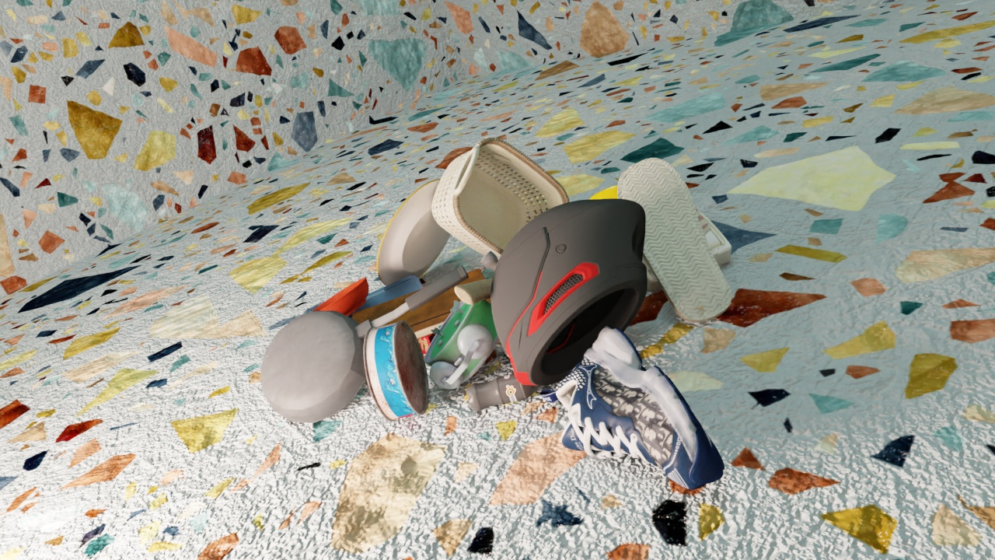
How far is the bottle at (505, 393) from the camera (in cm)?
93.0
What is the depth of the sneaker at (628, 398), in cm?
77.4
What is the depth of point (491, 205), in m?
1.214
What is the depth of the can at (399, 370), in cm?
96.4
